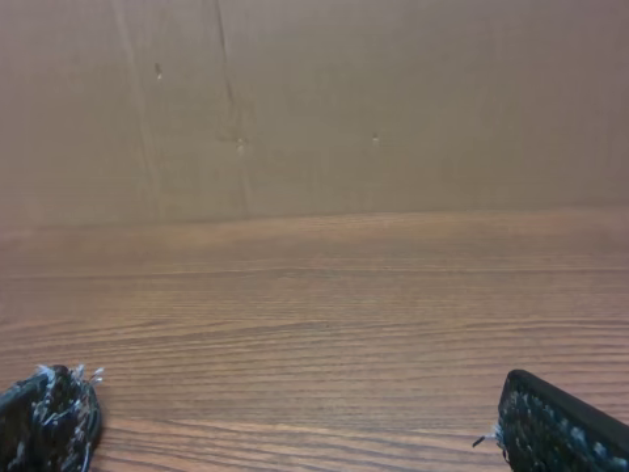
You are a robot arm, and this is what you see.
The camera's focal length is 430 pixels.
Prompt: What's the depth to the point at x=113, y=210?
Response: approx. 67.8 cm

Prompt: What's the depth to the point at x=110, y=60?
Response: approx. 57.6 cm

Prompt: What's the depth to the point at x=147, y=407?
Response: approx. 33.2 cm

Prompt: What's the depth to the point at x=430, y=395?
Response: approx. 32.4 cm

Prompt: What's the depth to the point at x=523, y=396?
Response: approx. 8.8 cm

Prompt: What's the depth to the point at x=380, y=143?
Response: approx. 59.1 cm

